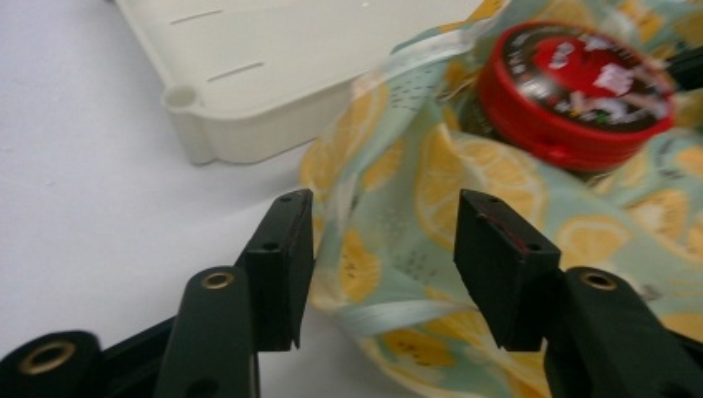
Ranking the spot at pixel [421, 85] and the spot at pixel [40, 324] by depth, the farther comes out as the spot at pixel [40, 324].
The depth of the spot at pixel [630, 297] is 62 millimeters.
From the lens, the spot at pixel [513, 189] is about 107 millimeters away.
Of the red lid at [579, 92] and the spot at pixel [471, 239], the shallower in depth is the spot at pixel [471, 239].
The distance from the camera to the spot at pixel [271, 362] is 136 millimeters.
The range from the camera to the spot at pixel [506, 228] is 78 millimeters.
